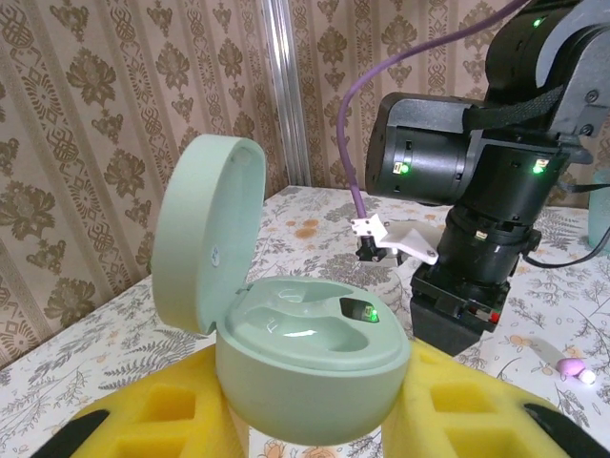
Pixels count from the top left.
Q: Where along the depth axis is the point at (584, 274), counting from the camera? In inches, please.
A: About 17.9 inches.
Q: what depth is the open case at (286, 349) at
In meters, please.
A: About 0.071 meters.
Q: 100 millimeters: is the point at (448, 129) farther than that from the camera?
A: Yes.
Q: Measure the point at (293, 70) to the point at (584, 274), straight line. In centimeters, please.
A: About 66.4 centimeters.
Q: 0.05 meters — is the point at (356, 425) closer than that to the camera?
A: No.
